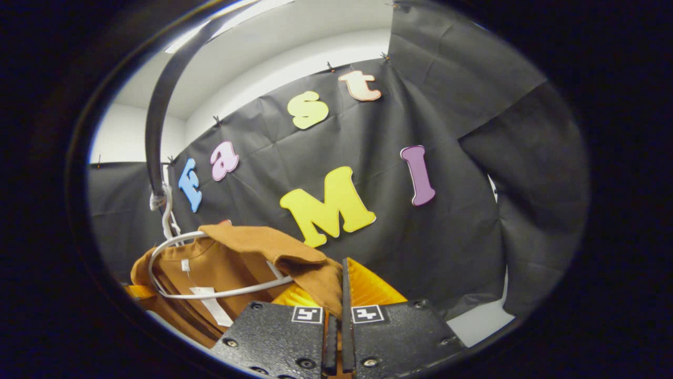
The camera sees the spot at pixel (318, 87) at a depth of 33.0 in.
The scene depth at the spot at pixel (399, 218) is 28.5 in.
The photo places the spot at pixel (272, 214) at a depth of 29.3 in.
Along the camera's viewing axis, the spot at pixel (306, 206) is 29.0 in out.
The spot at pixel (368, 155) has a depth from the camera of 30.1 in.
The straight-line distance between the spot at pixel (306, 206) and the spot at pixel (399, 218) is 16.8 in.
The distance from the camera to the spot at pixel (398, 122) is 30.0 in.
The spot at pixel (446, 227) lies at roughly 28.7 in from the camera.
